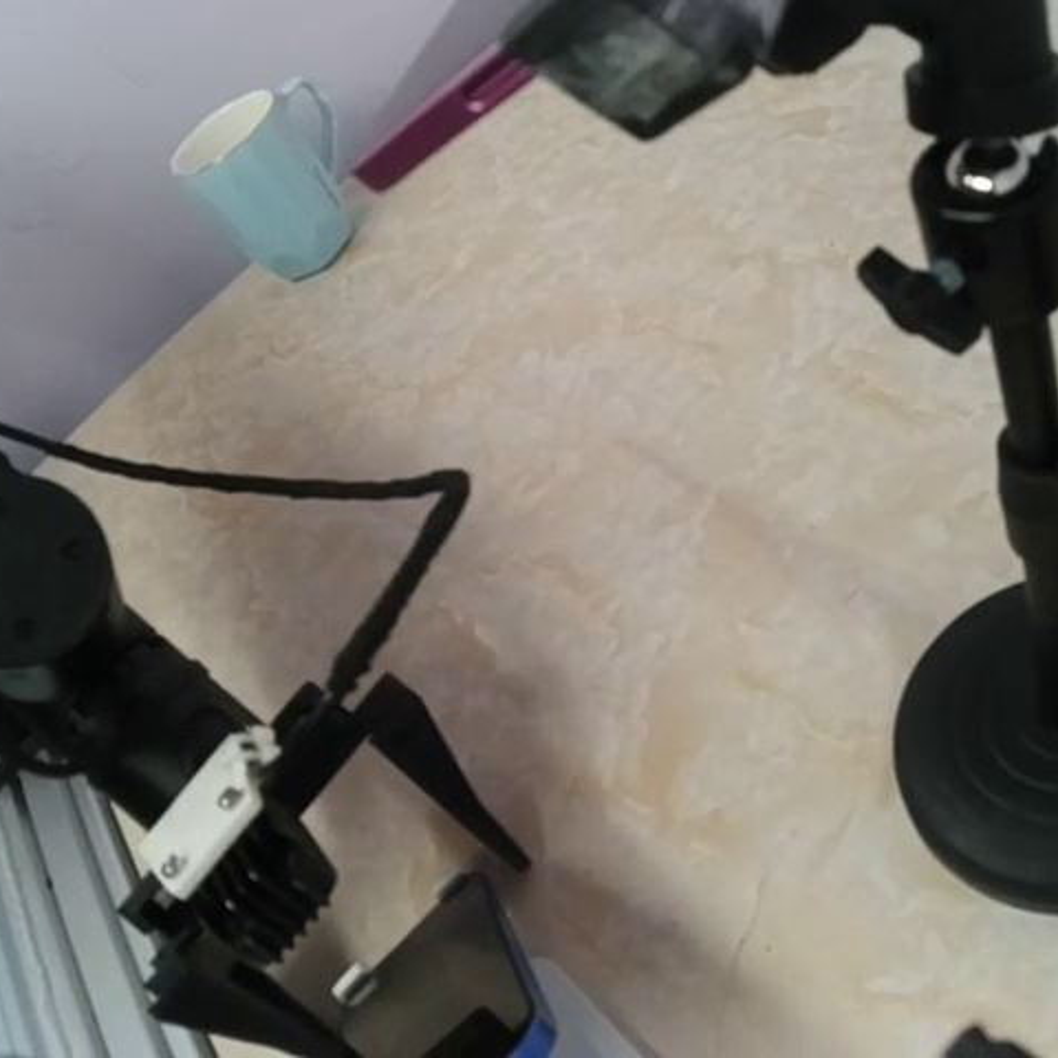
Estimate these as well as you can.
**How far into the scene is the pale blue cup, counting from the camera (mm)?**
665 mm.

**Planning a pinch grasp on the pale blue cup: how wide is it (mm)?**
123 mm.

